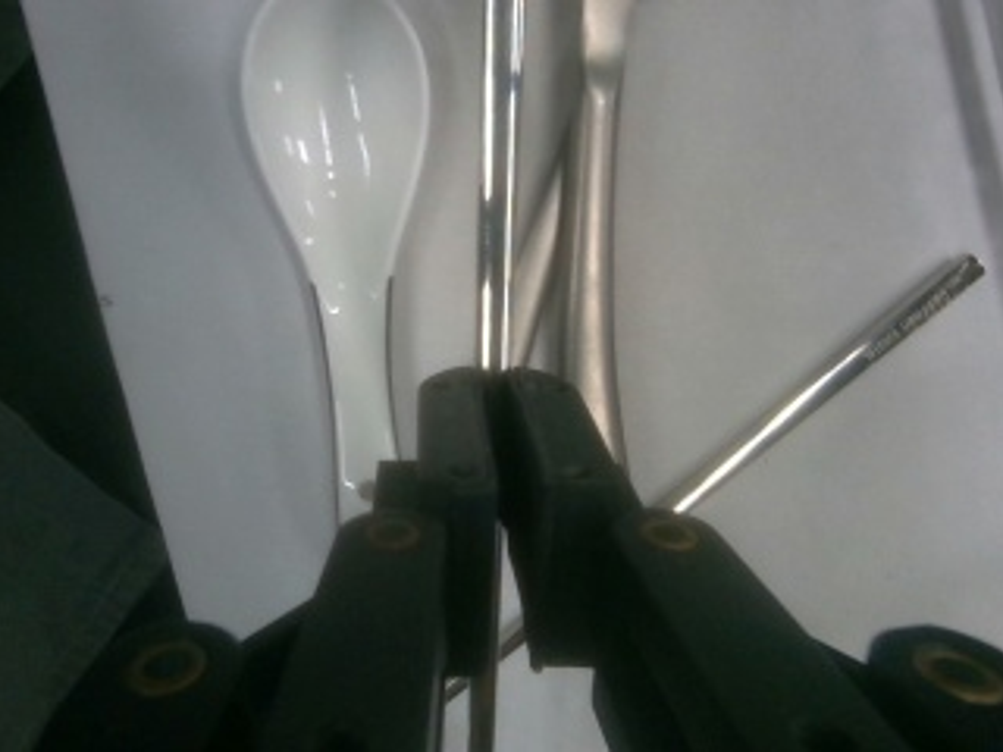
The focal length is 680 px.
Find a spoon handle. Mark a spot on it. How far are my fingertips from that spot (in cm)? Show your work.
Where the fingertips would meet: at (485, 416), depth ≈ 11.2 cm
Spoon handle: at (352, 308), depth ≈ 16.0 cm
Ahead = object depth − fingertip depth = 16.0 − 11.2 = 4.8 cm
Right of the fingertips ≈ -2.7 cm
Down from the fingertips ≈ -2.2 cm
Total distance = √(ahead² + right² + down²) = √(4.8² + (-2.7)² + (-2.2)²) = 5.9 cm
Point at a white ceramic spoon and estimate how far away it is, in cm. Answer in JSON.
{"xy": [333, 54], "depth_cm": 15.2}
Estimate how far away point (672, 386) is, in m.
0.176
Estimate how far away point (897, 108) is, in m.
0.178
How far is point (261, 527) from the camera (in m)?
0.171
